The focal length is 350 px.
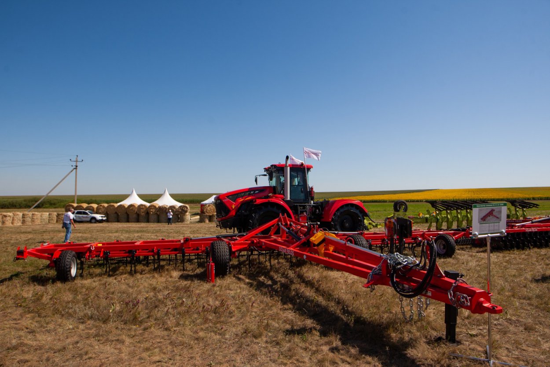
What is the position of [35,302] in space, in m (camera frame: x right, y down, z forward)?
(-3.63, 1.80, 5.26)

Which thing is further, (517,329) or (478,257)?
(478,257)

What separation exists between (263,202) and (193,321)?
4510mm

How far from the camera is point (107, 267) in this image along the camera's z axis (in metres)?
7.00

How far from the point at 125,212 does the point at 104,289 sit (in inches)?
820

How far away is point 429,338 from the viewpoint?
3791 millimetres

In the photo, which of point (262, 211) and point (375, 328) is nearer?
point (375, 328)

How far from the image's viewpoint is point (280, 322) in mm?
4363

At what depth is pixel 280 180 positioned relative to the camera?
9812 millimetres

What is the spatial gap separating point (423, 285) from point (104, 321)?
3886 millimetres

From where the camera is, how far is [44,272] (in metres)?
7.07

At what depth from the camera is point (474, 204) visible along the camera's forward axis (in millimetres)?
3574

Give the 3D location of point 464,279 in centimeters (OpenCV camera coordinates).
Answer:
(337, 170, 618)

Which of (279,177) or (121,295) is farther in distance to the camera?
(279,177)

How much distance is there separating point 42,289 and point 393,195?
4771 centimetres

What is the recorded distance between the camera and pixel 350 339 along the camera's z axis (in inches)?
154

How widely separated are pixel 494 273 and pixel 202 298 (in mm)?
5543

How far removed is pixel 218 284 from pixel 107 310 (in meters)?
1.77

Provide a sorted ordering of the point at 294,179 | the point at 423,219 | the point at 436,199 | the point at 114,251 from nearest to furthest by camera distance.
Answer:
the point at 114,251, the point at 294,179, the point at 423,219, the point at 436,199

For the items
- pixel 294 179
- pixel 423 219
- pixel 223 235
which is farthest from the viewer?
pixel 423 219

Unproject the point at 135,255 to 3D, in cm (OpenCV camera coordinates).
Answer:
(-271, 140, 674)

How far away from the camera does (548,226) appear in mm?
9555

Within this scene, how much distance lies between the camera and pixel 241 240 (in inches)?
272
